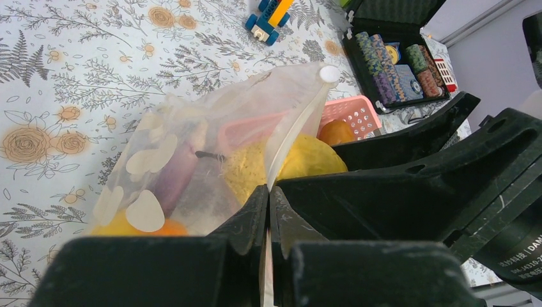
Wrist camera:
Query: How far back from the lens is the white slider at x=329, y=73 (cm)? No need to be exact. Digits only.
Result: 19
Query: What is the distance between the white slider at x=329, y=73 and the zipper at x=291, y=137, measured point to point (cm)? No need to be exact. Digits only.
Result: 6
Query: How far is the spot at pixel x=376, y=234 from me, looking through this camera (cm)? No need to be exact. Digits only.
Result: 14
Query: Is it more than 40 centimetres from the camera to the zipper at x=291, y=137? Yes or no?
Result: No.
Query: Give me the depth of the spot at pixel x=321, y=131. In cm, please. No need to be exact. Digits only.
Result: 50
